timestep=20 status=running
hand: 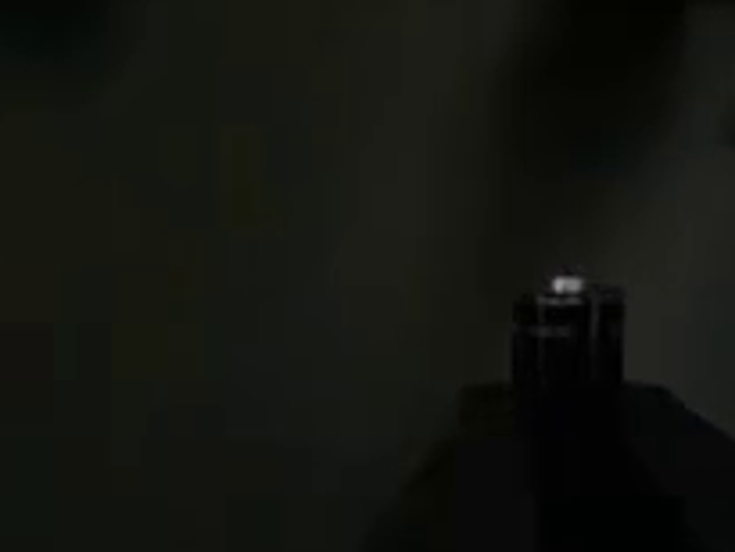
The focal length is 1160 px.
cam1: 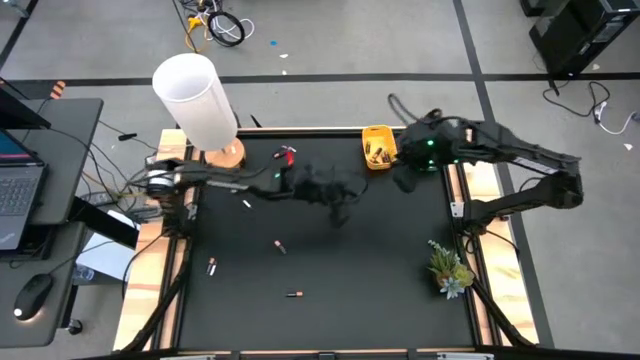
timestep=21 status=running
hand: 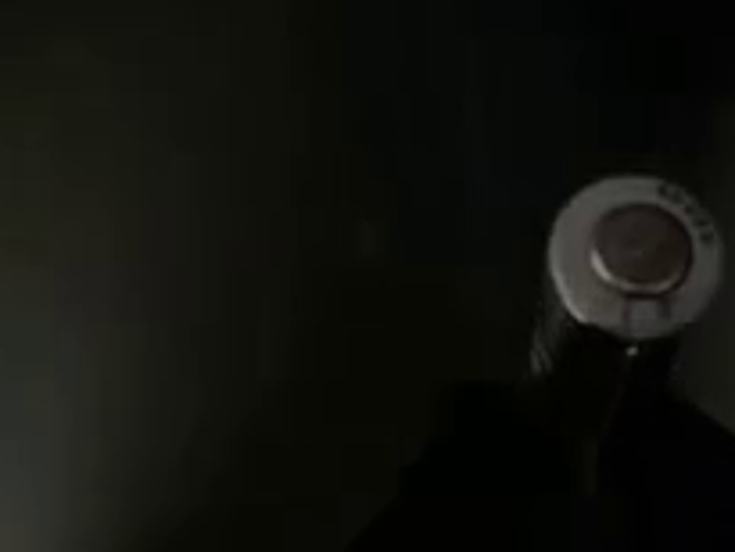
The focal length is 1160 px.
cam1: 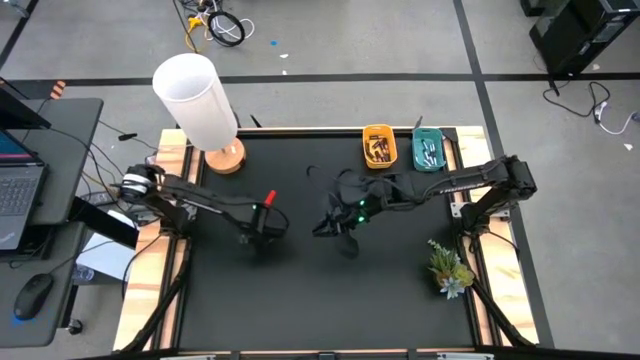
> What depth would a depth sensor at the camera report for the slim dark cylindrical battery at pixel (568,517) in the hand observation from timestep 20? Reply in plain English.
I'd estimate 9.4 centimetres.
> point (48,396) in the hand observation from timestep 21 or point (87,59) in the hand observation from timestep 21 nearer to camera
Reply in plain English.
Point (87,59) in the hand observation from timestep 21, I think.
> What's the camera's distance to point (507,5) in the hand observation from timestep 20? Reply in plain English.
41.8 centimetres from the camera.
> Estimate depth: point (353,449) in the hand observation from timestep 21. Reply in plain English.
I'd estimate 17.9 centimetres.
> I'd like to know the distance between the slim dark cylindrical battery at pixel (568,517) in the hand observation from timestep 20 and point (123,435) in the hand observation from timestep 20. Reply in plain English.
The distance is about 22.6 centimetres.
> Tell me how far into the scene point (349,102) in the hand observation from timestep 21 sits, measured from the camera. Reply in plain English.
The camera is 14.3 centimetres from point (349,102) in the hand observation from timestep 21.
